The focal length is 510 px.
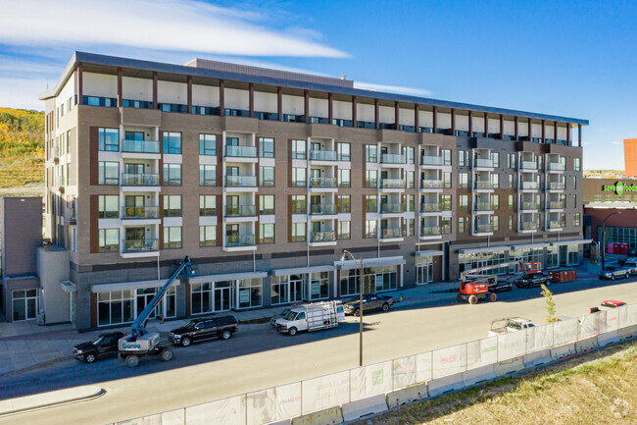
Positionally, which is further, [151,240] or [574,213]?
[574,213]

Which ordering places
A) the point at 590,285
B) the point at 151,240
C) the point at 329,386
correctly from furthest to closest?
the point at 590,285
the point at 151,240
the point at 329,386

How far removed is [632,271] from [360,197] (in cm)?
3862

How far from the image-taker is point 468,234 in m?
60.5

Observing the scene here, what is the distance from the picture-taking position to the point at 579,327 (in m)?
32.2

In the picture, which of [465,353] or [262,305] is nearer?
[465,353]

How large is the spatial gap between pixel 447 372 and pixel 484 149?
41.3 meters

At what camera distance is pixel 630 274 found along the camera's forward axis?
63625 millimetres

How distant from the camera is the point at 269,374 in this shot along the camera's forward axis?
28000 mm

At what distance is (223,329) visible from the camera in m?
35.4

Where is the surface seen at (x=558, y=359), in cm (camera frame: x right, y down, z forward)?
(1447, 888, 3069)

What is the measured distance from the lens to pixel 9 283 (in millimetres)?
41000

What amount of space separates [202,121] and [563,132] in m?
53.2

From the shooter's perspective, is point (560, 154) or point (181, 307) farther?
point (560, 154)

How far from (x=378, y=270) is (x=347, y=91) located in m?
18.3

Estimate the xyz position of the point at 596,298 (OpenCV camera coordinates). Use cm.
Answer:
(2671, 829, 4884)

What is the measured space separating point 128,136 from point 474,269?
3771cm

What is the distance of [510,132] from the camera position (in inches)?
2574

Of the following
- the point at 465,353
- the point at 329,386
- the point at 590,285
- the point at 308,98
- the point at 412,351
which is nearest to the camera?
the point at 329,386

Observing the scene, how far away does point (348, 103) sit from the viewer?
5150 cm

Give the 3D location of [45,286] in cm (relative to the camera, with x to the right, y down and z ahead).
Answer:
(-2169, 584, 4038)

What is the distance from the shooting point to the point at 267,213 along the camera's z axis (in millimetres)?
45656

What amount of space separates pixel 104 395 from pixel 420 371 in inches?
618
